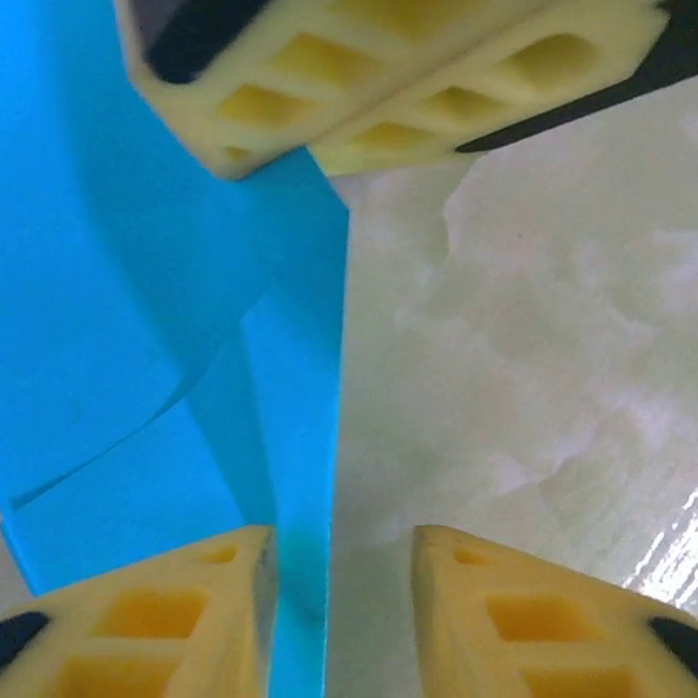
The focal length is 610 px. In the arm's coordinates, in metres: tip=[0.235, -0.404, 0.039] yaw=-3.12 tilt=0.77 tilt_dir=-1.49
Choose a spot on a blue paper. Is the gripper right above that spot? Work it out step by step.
Blue paper: at (124, 312)
Going straight down, the gripper lands at: (351, 511)
Gap right in the image ≈ -0.046 m
Gap up in the image ≈ 0.038 m
Image right, in the arm's axes = (cos(yaw), sin(yaw)) = (cos(-3.12), sin(-3.12)) = (-1.000, -0.022)
Image up, in the arm's axes = (-sin(yaw), cos(yaw)) = (0.022, -1.000)
Move = gap right × image right + gap up × image up = -0.046 × (-1.000, -0.022) + 0.038 × (0.022, -1.000) = (0.047, -0.037) m
Target = tip + move = (0.235, -0.404) + (0.047, -0.037) = (0.282, -0.441) m
Distance to move = √(0.047² + (-0.037)²) = 0.060 m
Lined up (within 0.02 m)? 0.060 ≥ 0.02, so no
